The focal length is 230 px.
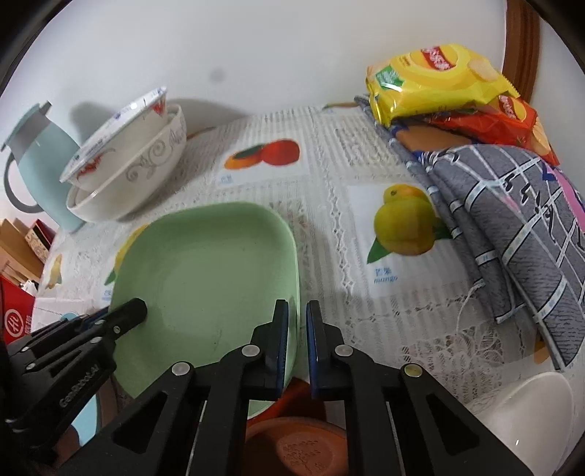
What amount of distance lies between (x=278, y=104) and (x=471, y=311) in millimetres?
347

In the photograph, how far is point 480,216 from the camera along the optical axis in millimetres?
107

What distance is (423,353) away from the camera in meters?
0.111

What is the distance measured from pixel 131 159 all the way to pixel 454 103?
1.126 feet

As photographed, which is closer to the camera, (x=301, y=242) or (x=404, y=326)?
(x=404, y=326)

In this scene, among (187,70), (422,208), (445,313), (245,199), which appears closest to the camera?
(445,313)

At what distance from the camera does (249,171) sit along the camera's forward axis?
0.215 meters

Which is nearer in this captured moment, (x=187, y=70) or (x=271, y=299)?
(x=271, y=299)

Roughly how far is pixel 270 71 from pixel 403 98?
19.1cm

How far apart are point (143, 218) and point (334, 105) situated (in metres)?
0.294

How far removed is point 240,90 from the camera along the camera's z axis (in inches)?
10.44

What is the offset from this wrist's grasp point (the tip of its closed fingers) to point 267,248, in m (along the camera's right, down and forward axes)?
(-0.022, -0.037, 0.030)

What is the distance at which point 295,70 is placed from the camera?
0.813ft

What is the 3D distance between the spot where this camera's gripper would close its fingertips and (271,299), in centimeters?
2.4

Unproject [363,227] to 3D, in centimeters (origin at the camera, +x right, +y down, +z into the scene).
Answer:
(5.0, -1.7, 16.2)

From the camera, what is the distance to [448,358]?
105mm

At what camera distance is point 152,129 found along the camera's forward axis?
179 mm

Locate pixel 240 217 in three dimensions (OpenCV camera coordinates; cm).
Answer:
(-4.1, -2.4, 16.0)

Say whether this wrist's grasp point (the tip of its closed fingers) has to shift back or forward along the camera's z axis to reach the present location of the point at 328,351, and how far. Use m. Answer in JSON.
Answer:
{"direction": "back", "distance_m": 0.051}

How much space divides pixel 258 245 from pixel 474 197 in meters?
0.155

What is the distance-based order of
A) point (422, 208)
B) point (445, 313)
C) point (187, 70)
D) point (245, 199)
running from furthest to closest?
point (187, 70)
point (245, 199)
point (422, 208)
point (445, 313)

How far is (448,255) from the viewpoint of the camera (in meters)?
0.141

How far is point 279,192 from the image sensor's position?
19.3cm

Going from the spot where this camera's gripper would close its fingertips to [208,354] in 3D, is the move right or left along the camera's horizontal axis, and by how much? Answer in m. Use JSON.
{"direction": "left", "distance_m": 0.061}

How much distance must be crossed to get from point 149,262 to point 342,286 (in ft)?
0.508

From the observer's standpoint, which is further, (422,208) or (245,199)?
(245,199)

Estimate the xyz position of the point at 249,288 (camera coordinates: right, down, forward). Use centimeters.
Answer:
(-3.2, 2.6, 15.0)
